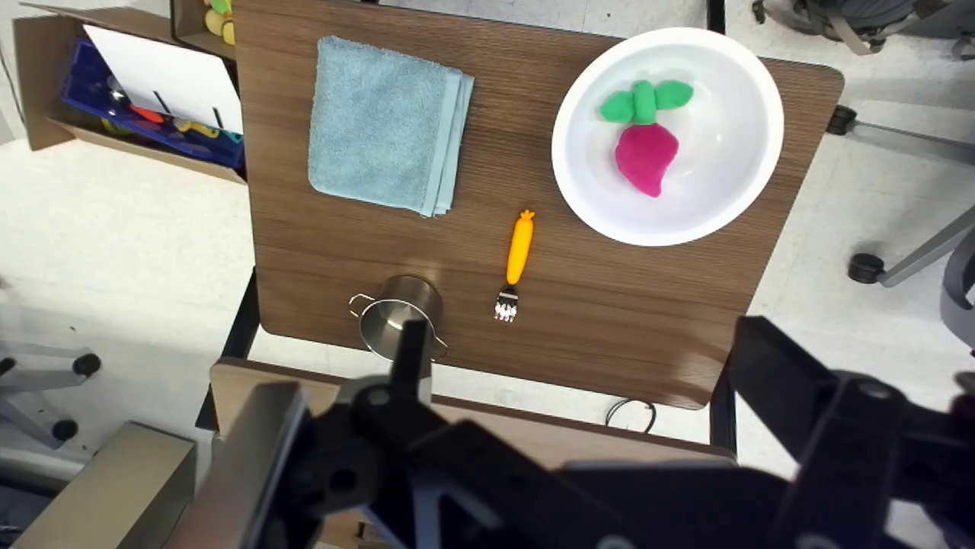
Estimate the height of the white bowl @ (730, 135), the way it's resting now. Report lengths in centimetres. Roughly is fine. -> Its top is 7 centimetres up.
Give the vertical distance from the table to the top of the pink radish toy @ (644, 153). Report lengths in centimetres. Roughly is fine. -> It reaches 5 centimetres.
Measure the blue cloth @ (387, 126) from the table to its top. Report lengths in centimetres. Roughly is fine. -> It's 3 centimetres tall.
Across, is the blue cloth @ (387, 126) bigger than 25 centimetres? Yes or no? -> no
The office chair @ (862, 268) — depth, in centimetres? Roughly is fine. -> Looks like 133 centimetres.
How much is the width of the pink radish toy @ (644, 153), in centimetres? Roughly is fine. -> Maybe 6 centimetres.
